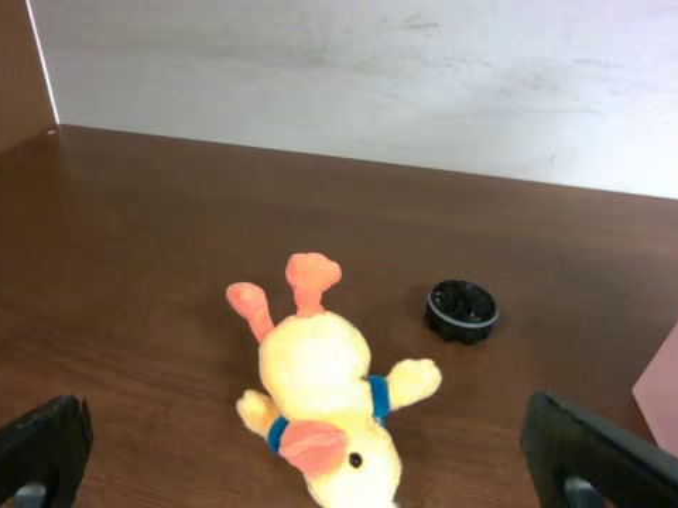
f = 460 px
Does moving the yellow plush duck near (318, 421) a short way to the left in the image take it farther from the small black round cap near (464, 312)? Return JSON.
Answer:
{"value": "yes"}
Suppose one were moved onto the camera's line of sight to the other, both keeping their distances. Which of the yellow plush duck near (318, 421) or the small black round cap near (464, 312) would be blocked? Return JSON.
Answer:
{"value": "the small black round cap"}
Sweeping the small black round cap near (464, 312) closer to the yellow plush duck near (318, 421): fingers go on which side of the small black round cap near (464, 312), right or left, in the camera view? Return JSON.
Answer:
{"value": "right"}
Does reaching the small black round cap near (464, 312) with the camera take a longer move than reaching the yellow plush duck near (318, 421)? Return JSON.
Answer:
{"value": "yes"}
